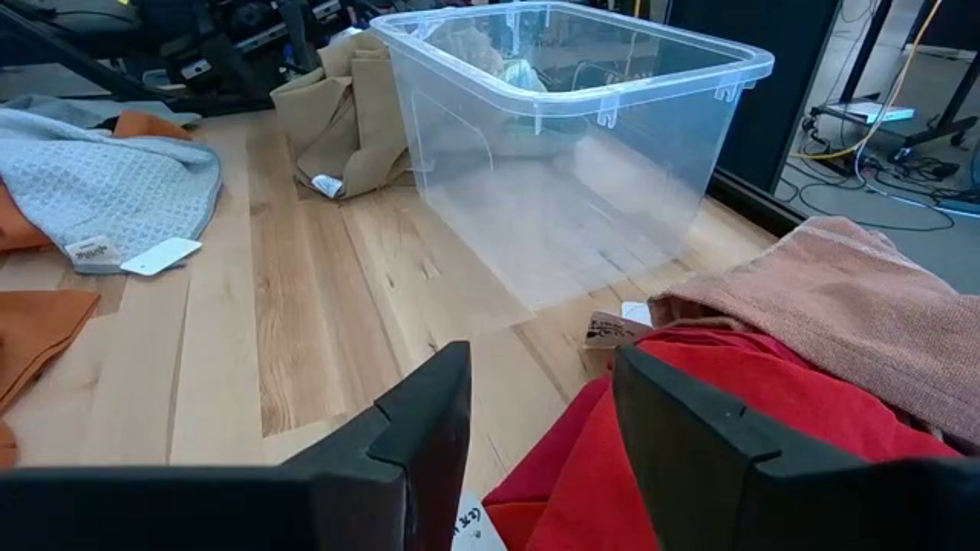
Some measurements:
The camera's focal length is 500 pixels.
**Question:** To set a sponge in the opposite half of the image from the part of the orange towel near (x=42, y=314), should the robot put it in the left or right half?
**Answer:** Right

**Question:** To lose sight of the orange towel near (x=42, y=314) as quickly as possible by panning, which way should the camera go, right or left?
**Answer:** Right

